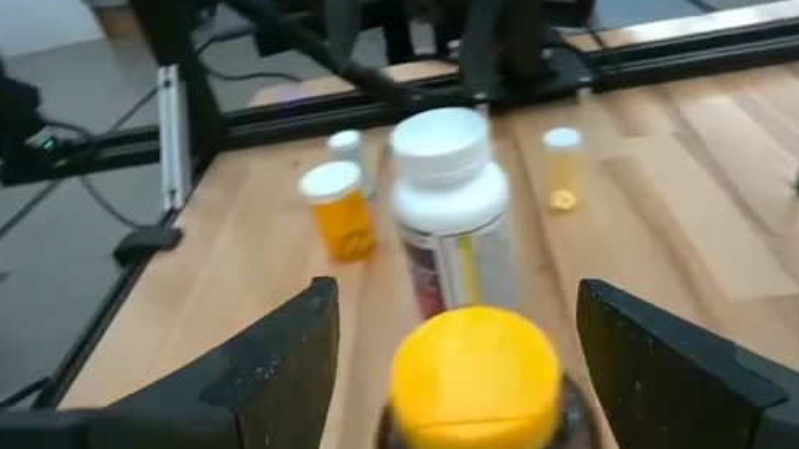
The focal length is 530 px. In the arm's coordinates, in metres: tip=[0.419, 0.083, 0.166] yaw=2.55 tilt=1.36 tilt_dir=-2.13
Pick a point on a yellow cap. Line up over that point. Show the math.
Yellow cap: pixel (479, 381)
Where the gripper would land: (489, 420)
Error right in the picture ≈ -0.001 m
Error up in the picture ≈ 0.012 m
Picture right, in the arm's axes = (cos(yaw), sin(yaw)) = (cos(2.55), sin(2.55)) = (-0.830, 0.558)
Picture up, in the arm's axes = (-sin(yaw), cos(yaw)) = (-0.558, -0.830)
Move = error right × picture right + error up × picture up = -0.001 × (-0.830, 0.558) + 0.012 × (-0.558, -0.830) = (-0.006, -0.011) m
Target = tip + move = (0.419, 0.083) + (-0.006, -0.011) = (0.413, 0.072) m
Distance to move = √((-0.006)² + (-0.011)²) = 0.013 m
Lined up before moving (within 0.02 m)? 0.013 < 0.02, so yes
